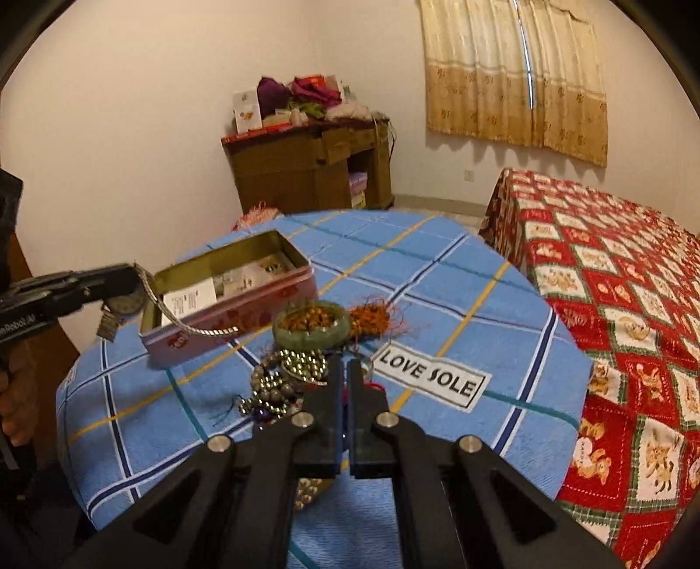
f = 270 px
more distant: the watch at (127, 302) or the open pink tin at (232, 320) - the open pink tin
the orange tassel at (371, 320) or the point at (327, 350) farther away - the orange tassel at (371, 320)
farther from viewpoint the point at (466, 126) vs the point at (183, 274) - the point at (466, 126)
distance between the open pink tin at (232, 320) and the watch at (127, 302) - 12cm
